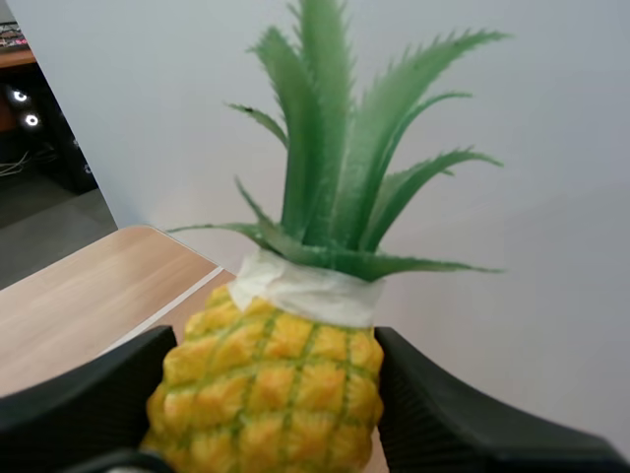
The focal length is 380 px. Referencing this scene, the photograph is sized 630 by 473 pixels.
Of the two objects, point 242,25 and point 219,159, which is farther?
point 219,159

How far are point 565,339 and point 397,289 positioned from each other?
0.478 ft

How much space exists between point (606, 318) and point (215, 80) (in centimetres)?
39.0

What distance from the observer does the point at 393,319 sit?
1.344 ft

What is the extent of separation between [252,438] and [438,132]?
243mm

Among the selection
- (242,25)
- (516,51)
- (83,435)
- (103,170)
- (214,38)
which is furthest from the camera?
(103,170)

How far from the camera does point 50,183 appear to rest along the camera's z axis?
86.51 inches

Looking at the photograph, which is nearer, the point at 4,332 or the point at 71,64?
the point at 4,332

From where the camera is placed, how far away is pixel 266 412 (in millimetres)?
78

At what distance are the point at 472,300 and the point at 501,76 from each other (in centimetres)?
18.4

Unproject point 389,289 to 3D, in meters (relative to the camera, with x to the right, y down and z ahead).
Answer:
(0.073, 0.050, 0.388)

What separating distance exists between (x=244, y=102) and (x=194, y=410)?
1.105 feet

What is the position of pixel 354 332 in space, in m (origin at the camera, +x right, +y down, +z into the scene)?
(0.009, 0.022, 0.093)

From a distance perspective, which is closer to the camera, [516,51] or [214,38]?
[516,51]

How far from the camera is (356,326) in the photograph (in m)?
0.093

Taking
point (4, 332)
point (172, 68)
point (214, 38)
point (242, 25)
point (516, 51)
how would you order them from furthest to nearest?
point (4, 332)
point (172, 68)
point (214, 38)
point (242, 25)
point (516, 51)

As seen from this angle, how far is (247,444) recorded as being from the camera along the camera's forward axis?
0.251 feet

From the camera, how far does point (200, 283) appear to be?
1.822 feet

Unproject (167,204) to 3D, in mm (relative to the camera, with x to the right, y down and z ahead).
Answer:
(-232, -56, 591)

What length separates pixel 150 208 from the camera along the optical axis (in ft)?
2.080

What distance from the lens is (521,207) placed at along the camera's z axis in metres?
0.259

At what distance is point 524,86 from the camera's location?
21.9 centimetres

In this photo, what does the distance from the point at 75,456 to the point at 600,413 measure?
38.1 cm
